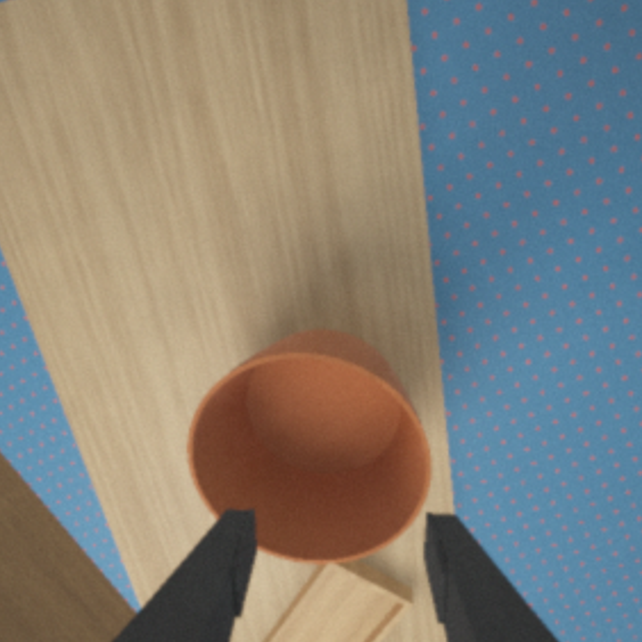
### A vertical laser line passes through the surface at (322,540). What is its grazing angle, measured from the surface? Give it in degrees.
8

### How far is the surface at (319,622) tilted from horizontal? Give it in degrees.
0

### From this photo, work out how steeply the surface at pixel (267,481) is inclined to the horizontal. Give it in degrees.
79

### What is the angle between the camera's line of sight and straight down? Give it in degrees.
19

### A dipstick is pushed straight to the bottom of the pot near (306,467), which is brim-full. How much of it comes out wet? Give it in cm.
5

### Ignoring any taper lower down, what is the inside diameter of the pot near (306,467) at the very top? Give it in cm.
10

